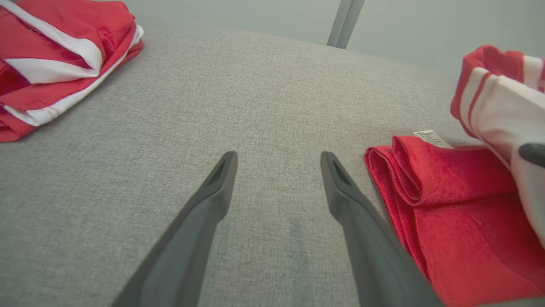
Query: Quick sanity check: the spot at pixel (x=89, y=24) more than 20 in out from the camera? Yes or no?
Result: no
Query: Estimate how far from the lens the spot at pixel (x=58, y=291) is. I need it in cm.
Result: 9.9 cm
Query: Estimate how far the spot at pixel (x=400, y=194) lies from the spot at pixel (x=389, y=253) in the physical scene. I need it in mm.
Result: 107 mm
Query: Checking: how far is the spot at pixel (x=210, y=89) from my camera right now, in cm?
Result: 21.6 cm
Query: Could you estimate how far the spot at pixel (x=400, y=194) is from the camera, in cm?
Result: 14.8 cm
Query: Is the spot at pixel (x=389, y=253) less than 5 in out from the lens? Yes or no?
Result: yes
